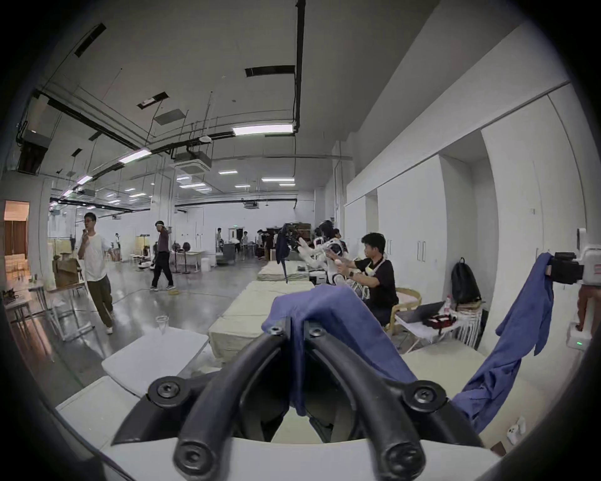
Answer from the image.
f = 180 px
From where this photo was taken, how far away is pixel x=334, y=248?
[A] 3.59 m [B] 2.37 m
B
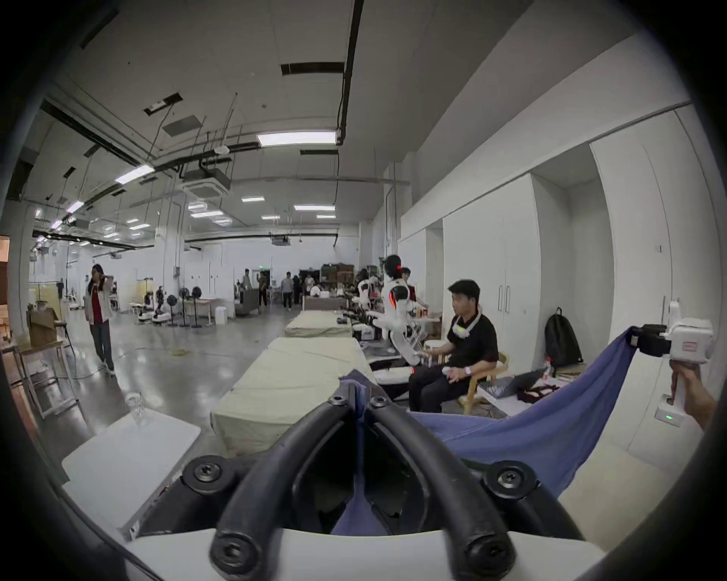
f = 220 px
From where this photo was taken, how far away is pixel x=528, y=169?
[A] 0.34 m [B] 1.33 m [C] 0.67 m
B
